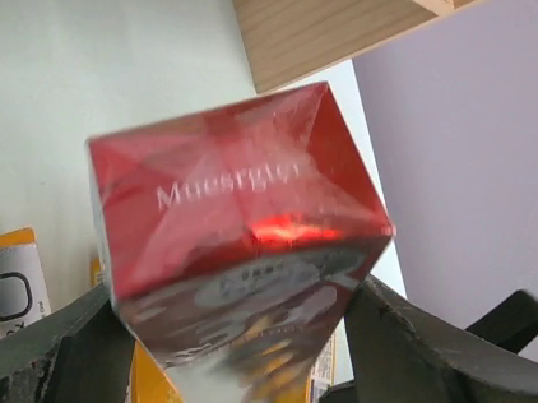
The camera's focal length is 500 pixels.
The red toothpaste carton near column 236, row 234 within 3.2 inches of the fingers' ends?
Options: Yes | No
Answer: Yes
